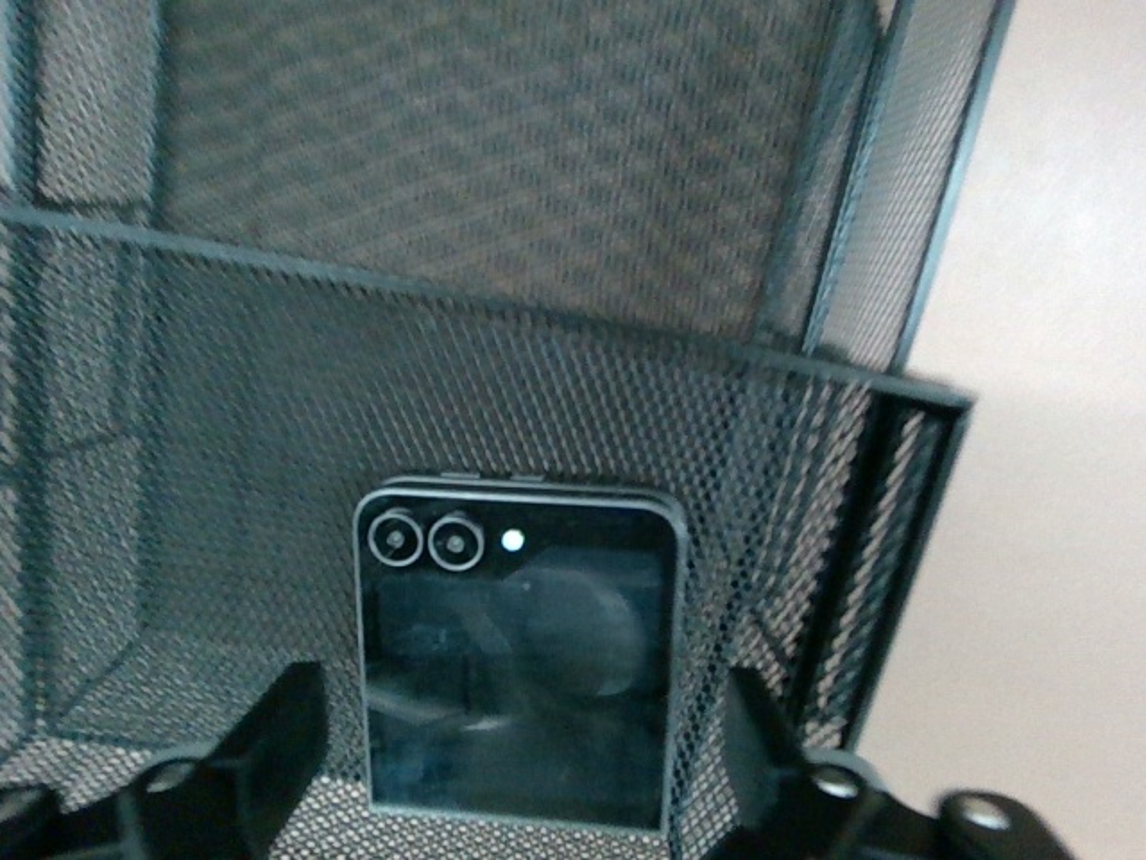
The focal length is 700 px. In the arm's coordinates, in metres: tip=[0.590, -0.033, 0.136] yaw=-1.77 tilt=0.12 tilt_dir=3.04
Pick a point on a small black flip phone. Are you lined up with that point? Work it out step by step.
Small black flip phone: pixel (520, 653)
Going straight down, the gripper lands at: (531, 685)
Offset right in the picture ≈ -0.002 m
Offset up in the picture ≈ 0.010 m
Picture right, in the arm's axes = (cos(yaw), sin(yaw)) = (cos(-1.77), sin(-1.77)) = (-0.198, -0.980)
Picture up, in the arm's axes = (-sin(yaw), cos(yaw)) = (0.980, -0.198)
Move = offset right × picture right + offset up × picture up = -0.002 × (-0.198, -0.980) + 0.010 × (0.980, -0.198) = (0.010, 0.000) m
Goal = tip + move = (0.590, -0.033) + (0.010, 0.000) = (0.600, -0.033) m
Length of the move = √(0.010² + 0.000²) = 0.010 m
Lined up (within 0.02 m)? 0.010 < 0.02, so yes
